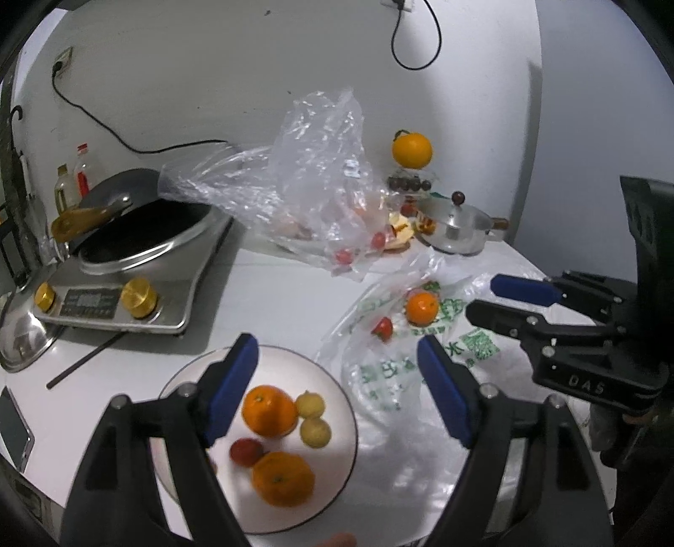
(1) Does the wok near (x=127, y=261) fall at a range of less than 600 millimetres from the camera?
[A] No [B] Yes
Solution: B
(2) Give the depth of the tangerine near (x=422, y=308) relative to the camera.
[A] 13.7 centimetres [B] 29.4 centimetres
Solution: B
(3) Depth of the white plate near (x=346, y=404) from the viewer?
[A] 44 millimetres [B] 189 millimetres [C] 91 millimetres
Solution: B
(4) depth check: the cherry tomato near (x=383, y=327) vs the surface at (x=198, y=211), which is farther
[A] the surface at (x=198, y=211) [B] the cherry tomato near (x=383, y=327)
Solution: A
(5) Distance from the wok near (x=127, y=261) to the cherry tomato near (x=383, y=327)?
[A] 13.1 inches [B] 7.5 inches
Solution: A
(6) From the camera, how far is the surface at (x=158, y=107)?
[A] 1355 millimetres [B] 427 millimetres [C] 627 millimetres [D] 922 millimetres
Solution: B
